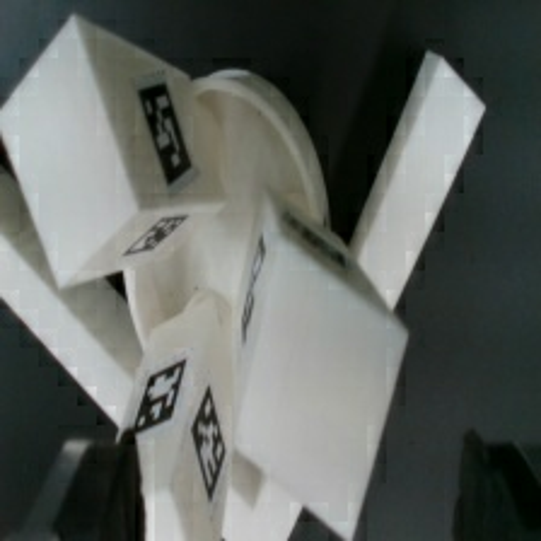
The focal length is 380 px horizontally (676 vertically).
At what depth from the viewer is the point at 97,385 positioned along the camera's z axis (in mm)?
205

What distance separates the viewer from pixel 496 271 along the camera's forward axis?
0.613 feet

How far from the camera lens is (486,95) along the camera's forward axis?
17.3cm

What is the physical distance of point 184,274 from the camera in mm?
206

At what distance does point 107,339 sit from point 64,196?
99 millimetres

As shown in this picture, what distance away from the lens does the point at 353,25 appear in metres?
0.18

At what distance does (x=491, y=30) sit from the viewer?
0.17 meters

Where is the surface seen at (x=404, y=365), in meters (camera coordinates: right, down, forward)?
(0.070, 0.030, 0.204)

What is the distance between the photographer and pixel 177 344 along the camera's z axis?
0.575ft

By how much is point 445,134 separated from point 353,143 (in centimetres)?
4.8

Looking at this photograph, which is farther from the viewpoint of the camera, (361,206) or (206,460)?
(361,206)

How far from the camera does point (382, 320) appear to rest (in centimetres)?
9.3

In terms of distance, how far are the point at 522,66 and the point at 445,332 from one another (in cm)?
7.7

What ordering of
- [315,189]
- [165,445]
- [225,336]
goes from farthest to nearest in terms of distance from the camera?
1. [225,336]
2. [315,189]
3. [165,445]

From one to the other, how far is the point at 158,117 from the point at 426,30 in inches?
4.70

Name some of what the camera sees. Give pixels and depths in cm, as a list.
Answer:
- round white seat disc (262, 141): 18.3 cm
- legs (320, 363): 9.6 cm

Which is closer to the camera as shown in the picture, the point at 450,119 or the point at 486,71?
the point at 450,119

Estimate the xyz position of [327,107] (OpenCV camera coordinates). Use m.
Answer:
(0.026, -0.044, 0.186)
